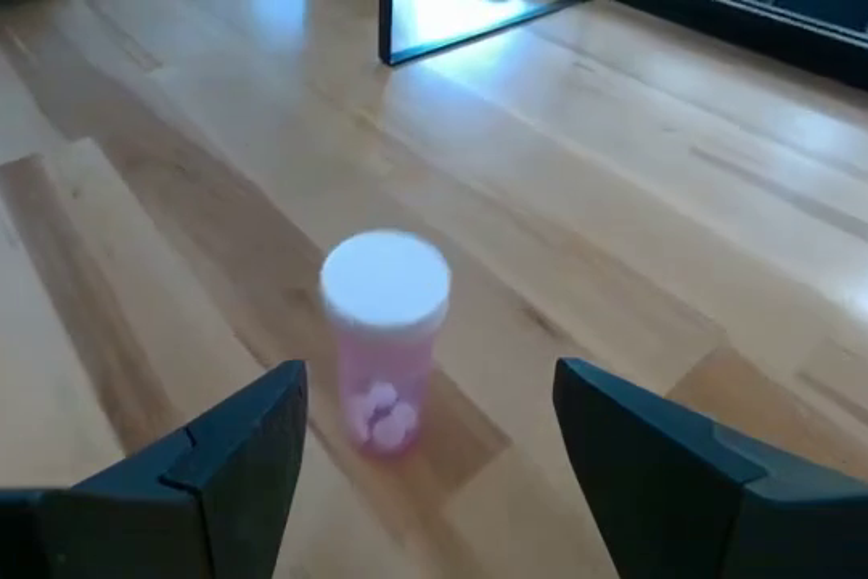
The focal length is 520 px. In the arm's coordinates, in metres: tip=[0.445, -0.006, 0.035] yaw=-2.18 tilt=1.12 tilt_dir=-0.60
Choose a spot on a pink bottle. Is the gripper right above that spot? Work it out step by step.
Pink bottle: at (384, 275)
Spot straight below the gripper: (439, 378)
Gap right in the image ≈ -0.011 m
Gap up in the image ≈ 0.013 m
Image right, in the arm's axes = (cos(yaw), sin(yaw)) = (cos(-2.18), sin(-2.18)) = (-0.572, -0.820)
Image up, in the arm's axes = (-sin(yaw), cos(yaw)) = (0.820, -0.572)
Move = gap right × image right + gap up × image up = -0.011 × (-0.572, -0.820) + 0.013 × (0.820, -0.572) = (0.017, 0.002) m
New position = tip + move = (0.445, -0.006) + (0.017, 0.002) = (0.462, -0.004) m
Distance to move = √(0.017² + 0.002²) = 0.017 m
Lined up (within 0.02 m)? 0.017 < 0.02, so yes
